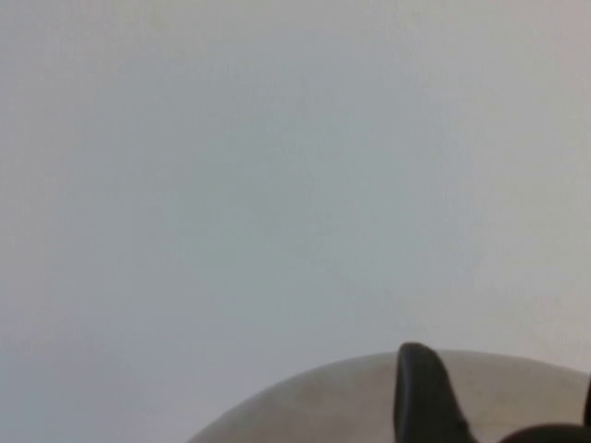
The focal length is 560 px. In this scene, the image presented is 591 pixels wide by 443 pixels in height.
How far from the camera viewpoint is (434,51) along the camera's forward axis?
25.7cm

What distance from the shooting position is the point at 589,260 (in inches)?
10.29

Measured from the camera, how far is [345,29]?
26.6 cm

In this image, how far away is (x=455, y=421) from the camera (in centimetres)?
8.8

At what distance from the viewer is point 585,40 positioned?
0.240m

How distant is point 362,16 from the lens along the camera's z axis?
0.860 feet

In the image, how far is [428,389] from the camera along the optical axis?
3.76 inches

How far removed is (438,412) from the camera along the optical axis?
8.9 centimetres

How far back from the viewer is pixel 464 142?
10.36 inches
